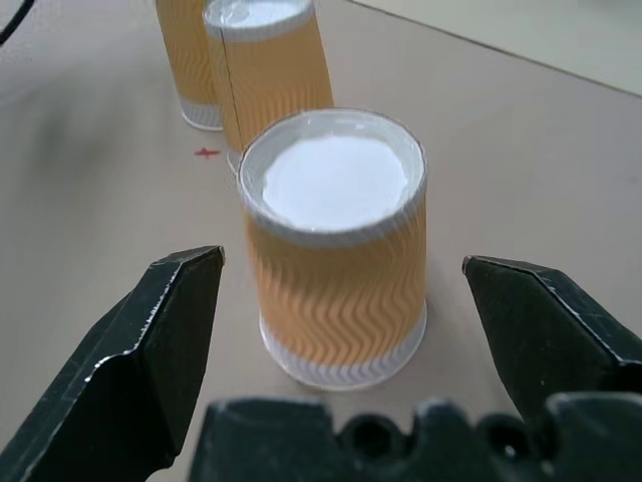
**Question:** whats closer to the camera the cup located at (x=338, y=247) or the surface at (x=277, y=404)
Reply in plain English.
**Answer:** The nearer one is the surface at (x=277, y=404).

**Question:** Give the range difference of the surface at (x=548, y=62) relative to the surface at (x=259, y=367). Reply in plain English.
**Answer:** That's about 15.2cm.

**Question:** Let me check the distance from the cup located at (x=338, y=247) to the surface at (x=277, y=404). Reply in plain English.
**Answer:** 6.4cm or so.

